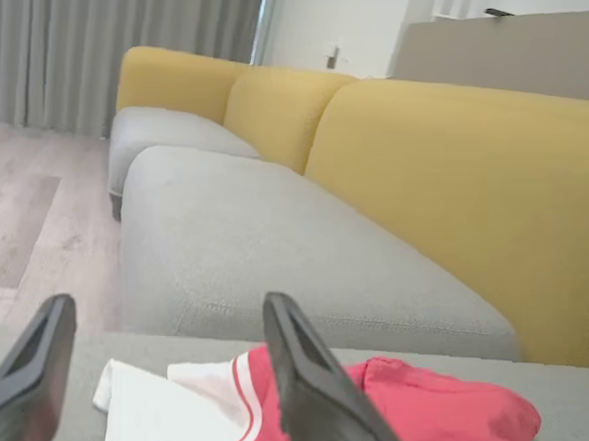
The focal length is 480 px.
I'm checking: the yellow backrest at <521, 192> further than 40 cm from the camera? yes
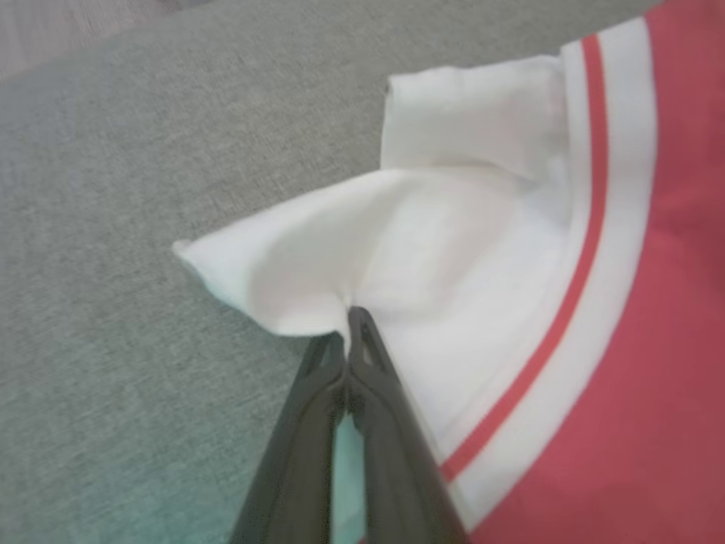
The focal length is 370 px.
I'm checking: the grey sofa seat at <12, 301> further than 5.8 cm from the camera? yes
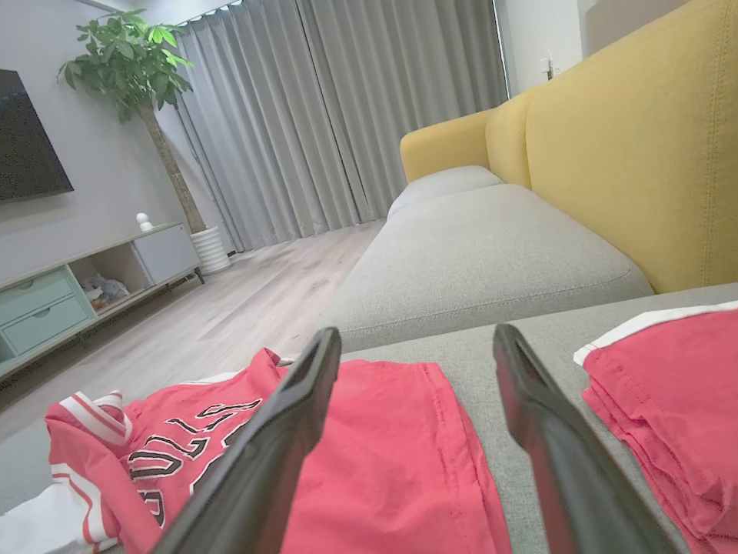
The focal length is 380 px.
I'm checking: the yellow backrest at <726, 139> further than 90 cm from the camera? no
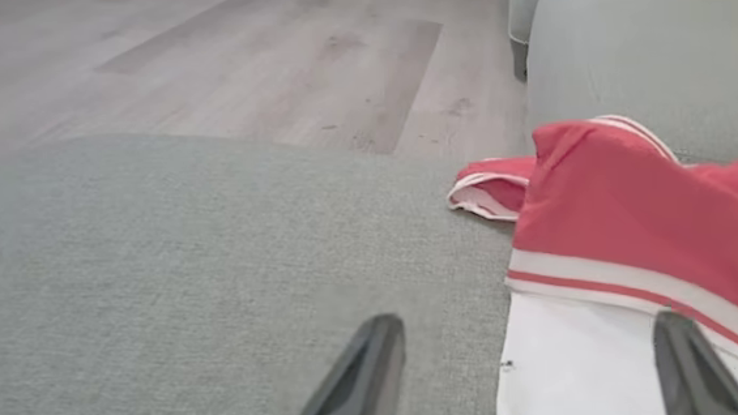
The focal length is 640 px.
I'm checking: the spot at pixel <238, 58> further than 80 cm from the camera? yes
